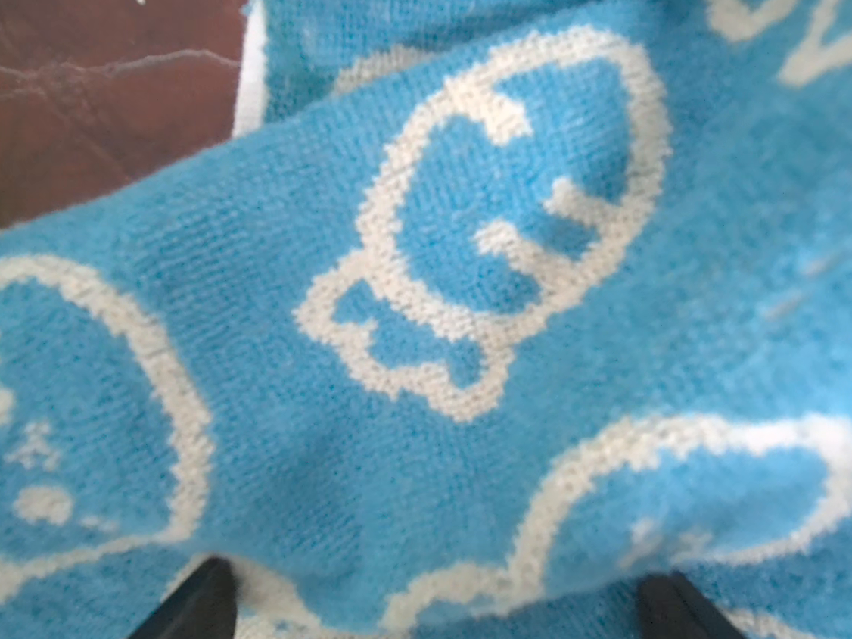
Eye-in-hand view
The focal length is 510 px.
Query: What vertical offset, in the gripper frame, lies between the towel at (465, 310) and the gripper's approach axis? No need to be exact.
Result: 5 centimetres up
Query: Ignoring left-right and up-down, how far ahead of the fingers along the approach axis is the towel? No need to be exact.
Result: about 1 centimetre
